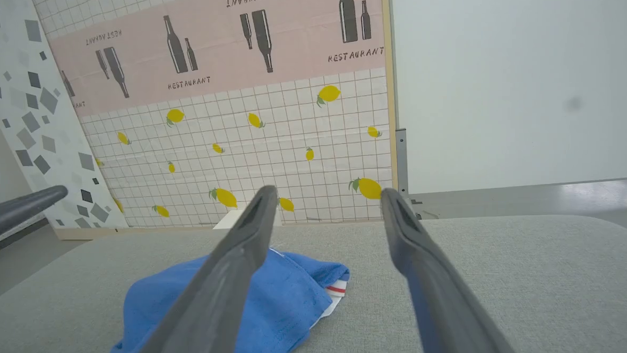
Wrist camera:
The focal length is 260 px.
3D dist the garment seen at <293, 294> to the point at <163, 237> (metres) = 0.386
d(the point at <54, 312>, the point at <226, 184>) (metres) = 0.705
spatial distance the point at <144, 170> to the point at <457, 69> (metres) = 1.282
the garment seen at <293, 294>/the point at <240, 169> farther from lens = point at <240, 169>
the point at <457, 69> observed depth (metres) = 0.890
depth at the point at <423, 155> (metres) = 1.028
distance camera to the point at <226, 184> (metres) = 1.056
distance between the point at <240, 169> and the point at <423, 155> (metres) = 0.719
